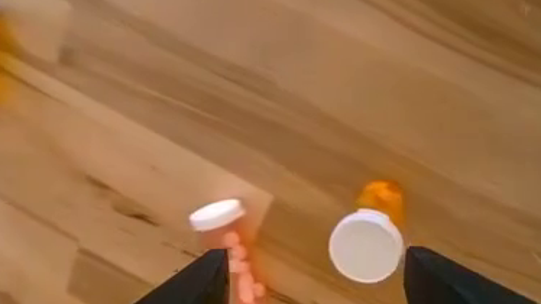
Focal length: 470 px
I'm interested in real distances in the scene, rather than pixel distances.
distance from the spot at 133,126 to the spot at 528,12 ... 20.0 cm
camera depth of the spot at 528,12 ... 19.4 cm
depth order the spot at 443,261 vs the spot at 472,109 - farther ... the spot at 472,109
